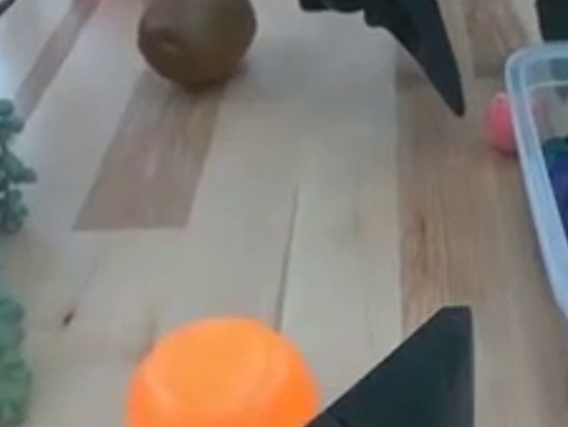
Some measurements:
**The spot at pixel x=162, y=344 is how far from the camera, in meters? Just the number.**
0.248

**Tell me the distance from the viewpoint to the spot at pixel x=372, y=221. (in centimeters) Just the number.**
34.8

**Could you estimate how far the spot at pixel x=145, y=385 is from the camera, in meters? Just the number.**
0.239

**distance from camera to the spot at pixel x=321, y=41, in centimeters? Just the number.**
47.7

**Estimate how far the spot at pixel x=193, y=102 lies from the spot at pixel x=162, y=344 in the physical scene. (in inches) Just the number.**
8.2

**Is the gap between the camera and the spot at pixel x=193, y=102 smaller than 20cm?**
no

